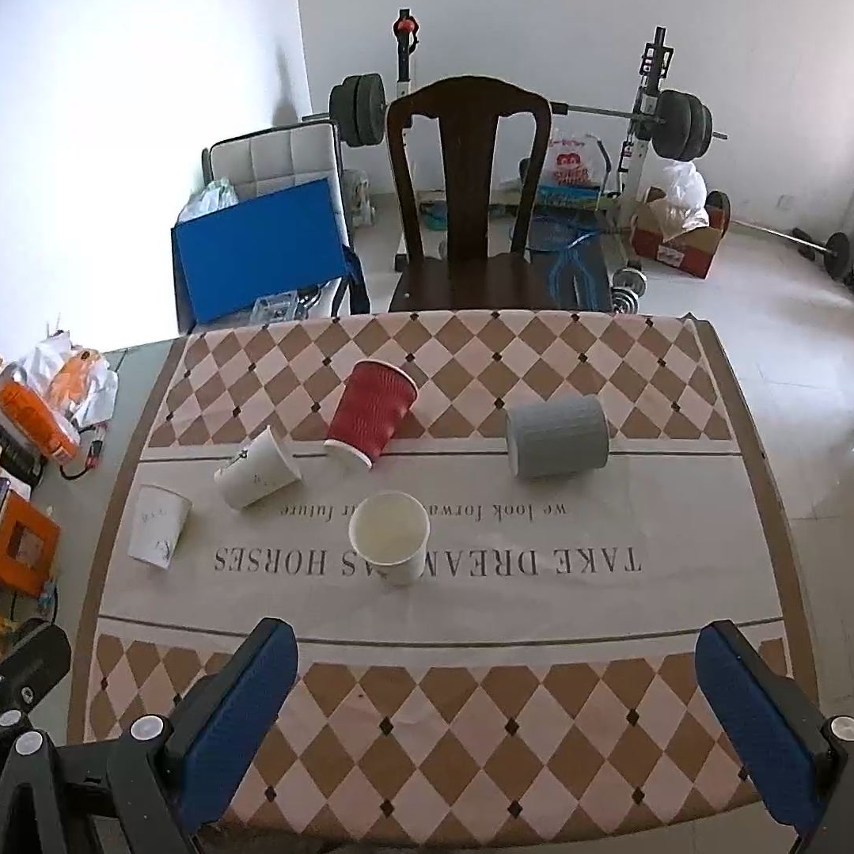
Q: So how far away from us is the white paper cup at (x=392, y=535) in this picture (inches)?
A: 17.4 inches
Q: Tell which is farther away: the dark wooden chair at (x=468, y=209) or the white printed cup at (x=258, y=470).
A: the dark wooden chair
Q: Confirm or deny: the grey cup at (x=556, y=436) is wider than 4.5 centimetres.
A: yep
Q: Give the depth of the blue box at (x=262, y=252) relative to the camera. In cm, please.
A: 106.8 centimetres
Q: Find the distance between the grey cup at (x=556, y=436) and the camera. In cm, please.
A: 51.3 centimetres
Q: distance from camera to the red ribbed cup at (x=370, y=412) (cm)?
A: 53.3 centimetres
